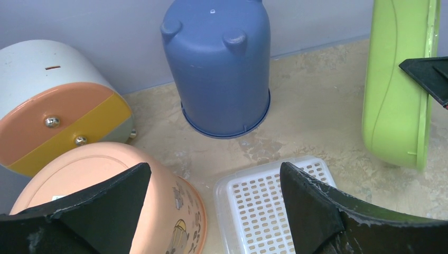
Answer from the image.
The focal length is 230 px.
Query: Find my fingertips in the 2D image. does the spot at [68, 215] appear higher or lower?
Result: lower
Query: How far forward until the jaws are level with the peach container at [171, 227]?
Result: 0.021 metres
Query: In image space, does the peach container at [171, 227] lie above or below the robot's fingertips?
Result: below
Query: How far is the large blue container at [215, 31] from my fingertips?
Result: 0.285 metres
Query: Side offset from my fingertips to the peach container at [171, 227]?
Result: left 0.065 metres
